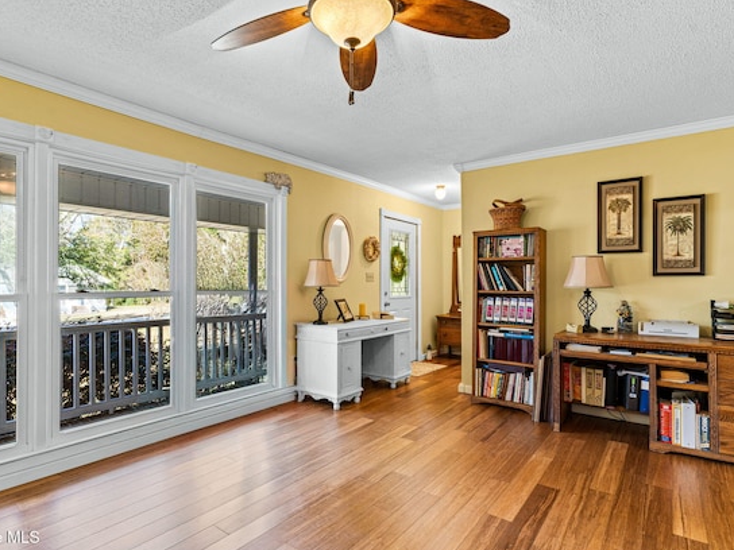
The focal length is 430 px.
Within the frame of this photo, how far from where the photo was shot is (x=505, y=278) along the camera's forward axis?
408 cm

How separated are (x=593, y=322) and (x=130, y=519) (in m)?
3.72

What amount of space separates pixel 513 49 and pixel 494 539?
8.12 feet

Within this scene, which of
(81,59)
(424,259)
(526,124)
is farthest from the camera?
(424,259)

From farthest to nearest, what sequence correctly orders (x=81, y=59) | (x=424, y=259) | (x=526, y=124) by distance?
(x=424, y=259) → (x=526, y=124) → (x=81, y=59)

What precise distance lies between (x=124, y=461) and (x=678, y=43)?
4.07 metres

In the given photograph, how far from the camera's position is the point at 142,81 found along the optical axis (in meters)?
2.65

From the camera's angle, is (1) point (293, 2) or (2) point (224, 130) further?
(2) point (224, 130)

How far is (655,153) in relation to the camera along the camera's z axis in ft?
12.0

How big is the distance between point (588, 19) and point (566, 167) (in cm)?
208

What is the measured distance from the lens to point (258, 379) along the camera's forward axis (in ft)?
13.2

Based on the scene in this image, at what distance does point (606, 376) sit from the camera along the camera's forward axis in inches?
138

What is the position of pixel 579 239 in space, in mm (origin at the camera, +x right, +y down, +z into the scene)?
(1898, -320, 3962)

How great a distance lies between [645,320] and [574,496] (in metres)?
1.89

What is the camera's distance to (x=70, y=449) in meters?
2.66

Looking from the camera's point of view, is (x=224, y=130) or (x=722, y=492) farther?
(x=224, y=130)

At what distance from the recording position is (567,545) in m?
1.99

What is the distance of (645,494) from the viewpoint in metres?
2.48

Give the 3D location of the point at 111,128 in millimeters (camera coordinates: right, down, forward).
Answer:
(-1771, -1012, 2909)

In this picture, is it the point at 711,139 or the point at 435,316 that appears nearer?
the point at 711,139

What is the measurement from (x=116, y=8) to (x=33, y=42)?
2.15 ft

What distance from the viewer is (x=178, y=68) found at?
8.19 ft

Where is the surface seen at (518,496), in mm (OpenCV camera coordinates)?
(834, 1227, 2423)
